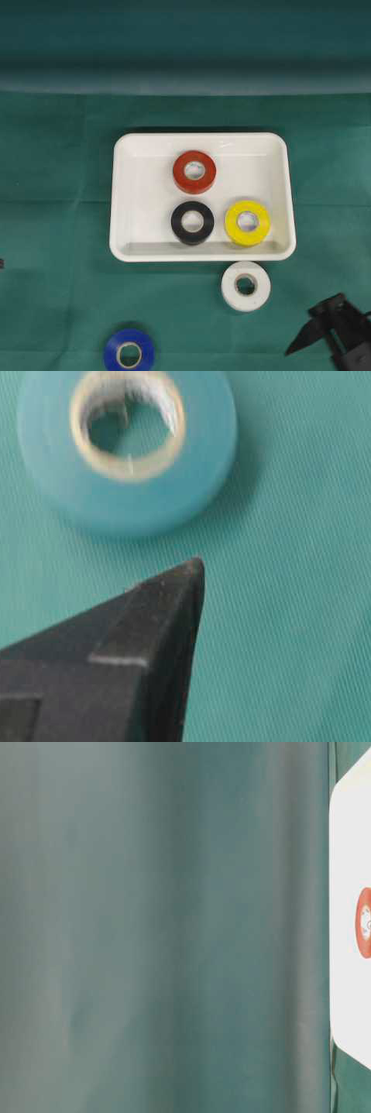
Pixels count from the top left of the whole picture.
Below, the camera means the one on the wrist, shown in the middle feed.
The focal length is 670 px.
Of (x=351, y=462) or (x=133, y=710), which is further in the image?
(x=351, y=462)

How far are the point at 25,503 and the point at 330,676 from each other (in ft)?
0.39

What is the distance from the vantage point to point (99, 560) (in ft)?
0.75

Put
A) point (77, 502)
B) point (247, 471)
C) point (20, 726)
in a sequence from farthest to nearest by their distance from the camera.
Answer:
point (247, 471) > point (77, 502) > point (20, 726)

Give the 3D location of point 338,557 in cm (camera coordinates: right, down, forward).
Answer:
(5.4, 0.1, 23.4)

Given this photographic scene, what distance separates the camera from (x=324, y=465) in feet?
0.79

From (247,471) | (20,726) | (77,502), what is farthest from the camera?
(247,471)

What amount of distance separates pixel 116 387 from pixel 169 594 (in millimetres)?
126

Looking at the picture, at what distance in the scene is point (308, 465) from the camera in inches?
9.45

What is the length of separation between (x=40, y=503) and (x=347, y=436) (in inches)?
4.43

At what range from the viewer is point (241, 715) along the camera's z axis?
0.22 m

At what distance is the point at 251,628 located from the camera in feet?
0.75

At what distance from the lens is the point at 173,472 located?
218 millimetres

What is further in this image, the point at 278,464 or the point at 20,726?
the point at 278,464

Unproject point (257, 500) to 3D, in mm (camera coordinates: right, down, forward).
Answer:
(25, -20, 236)

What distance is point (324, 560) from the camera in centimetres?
23.4

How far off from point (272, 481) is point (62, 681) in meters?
0.17

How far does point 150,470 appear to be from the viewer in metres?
0.22

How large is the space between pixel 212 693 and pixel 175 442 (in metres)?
0.08

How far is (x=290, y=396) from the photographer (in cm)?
24.4

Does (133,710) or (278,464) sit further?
(278,464)

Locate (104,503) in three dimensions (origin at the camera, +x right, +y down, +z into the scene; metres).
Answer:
(-0.026, -0.017, 0.215)

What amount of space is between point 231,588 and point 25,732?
0.16 m
